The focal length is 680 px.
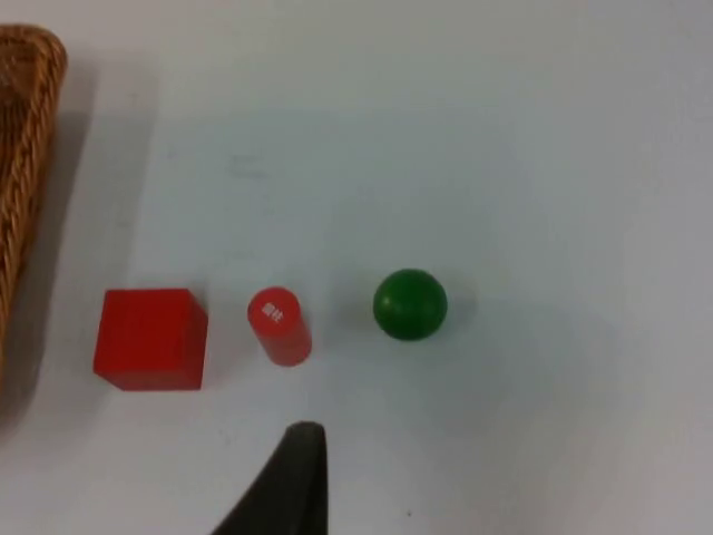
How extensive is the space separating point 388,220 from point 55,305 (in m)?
0.225

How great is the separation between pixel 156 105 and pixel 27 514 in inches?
11.57

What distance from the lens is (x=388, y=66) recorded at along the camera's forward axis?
51.5 cm

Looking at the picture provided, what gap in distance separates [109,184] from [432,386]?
267 millimetres

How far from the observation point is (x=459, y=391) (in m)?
0.407

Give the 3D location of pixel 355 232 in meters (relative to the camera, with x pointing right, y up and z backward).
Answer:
(0.000, 0.037, -0.456)

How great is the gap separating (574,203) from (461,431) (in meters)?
0.175

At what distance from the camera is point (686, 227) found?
17.55 inches

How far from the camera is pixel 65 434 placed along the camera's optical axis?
40.9cm

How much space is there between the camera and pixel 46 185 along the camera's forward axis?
1.582 ft

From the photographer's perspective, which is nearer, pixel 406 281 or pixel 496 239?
pixel 406 281

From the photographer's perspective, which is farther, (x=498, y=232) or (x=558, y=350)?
(x=498, y=232)

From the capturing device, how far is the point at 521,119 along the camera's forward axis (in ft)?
1.601

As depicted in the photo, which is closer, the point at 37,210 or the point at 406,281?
the point at 406,281

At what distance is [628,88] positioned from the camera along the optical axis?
495 millimetres

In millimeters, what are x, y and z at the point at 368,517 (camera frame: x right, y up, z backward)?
(7, -129, -380)

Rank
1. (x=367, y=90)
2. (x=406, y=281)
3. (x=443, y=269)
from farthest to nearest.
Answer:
(x=367, y=90)
(x=443, y=269)
(x=406, y=281)

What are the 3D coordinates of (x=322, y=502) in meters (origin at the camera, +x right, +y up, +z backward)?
(-0.005, -0.031, -0.098)

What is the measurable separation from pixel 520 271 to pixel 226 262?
0.632ft

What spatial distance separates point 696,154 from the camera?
0.469m

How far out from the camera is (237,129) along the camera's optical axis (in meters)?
0.497

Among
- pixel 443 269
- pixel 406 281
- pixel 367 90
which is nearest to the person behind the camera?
pixel 406 281

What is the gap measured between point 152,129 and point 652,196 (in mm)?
354
